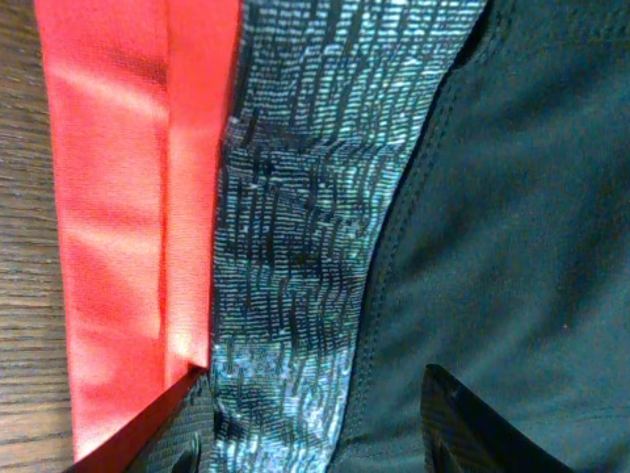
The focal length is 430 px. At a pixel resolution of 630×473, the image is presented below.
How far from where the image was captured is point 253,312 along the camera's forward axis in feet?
0.308

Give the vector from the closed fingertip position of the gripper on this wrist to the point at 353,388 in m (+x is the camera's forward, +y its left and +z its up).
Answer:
(0.017, -0.010, -0.006)

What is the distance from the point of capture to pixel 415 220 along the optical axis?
10.4 cm

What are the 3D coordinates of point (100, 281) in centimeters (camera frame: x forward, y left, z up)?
(8.4, 4.2, -0.9)

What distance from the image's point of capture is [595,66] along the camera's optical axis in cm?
10.8

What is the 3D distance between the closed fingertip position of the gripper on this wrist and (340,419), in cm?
2.4

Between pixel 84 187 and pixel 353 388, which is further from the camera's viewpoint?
pixel 353 388

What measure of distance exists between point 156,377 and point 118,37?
0.068 metres

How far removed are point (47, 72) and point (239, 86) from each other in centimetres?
3.1

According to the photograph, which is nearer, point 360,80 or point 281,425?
point 360,80

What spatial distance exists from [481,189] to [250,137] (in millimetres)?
63

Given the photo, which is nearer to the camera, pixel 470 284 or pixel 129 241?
pixel 129 241

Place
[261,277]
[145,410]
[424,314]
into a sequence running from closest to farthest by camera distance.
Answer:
[145,410], [261,277], [424,314]

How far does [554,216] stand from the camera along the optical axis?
0.406 ft

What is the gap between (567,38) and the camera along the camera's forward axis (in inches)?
4.02

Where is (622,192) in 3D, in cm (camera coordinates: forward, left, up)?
(12.8, -9.4, 1.3)

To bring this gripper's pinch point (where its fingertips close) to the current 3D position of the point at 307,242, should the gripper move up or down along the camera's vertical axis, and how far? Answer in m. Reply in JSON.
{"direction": "up", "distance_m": 0.033}

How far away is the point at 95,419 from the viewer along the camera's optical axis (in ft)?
0.304

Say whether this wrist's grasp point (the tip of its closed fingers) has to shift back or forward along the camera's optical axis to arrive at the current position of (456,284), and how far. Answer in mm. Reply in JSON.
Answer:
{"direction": "forward", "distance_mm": 21}

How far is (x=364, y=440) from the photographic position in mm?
122

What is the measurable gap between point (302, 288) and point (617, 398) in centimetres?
14.7

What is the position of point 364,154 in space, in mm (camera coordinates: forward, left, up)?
(90, -10, 17)

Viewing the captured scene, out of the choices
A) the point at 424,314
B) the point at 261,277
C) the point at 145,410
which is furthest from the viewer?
the point at 424,314

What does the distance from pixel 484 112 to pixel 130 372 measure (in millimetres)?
100

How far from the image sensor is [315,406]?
0.353ft

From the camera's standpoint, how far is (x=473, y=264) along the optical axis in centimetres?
11.6

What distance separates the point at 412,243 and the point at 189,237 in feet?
0.175
